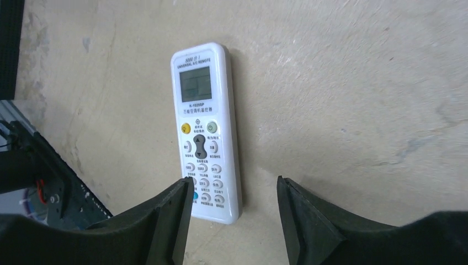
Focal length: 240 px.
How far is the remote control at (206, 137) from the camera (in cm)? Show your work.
Actual size ~ 12.7 cm
Edges: (198, 46), (214, 220)
Apparent size = sqrt((214 - 198)**2 + (220 - 46)**2) = 175 px
Distance = focal length * actual size / apparent size = 240 * 12.7 / 175 = 17.4 cm
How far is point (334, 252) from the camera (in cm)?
6.4
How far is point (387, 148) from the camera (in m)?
0.134
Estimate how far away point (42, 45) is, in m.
0.340
